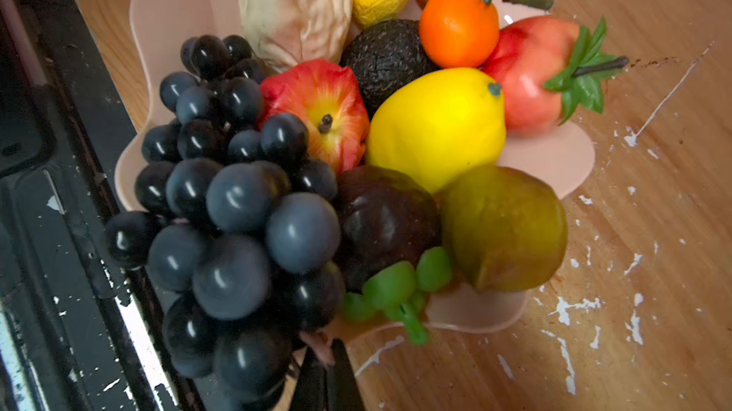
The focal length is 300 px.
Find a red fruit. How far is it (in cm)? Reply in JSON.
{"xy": [316, 91], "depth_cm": 14.6}
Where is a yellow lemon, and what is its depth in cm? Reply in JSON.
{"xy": [439, 126], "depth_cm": 14.1}
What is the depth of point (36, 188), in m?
0.195
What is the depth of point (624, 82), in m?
0.275
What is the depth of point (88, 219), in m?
0.194
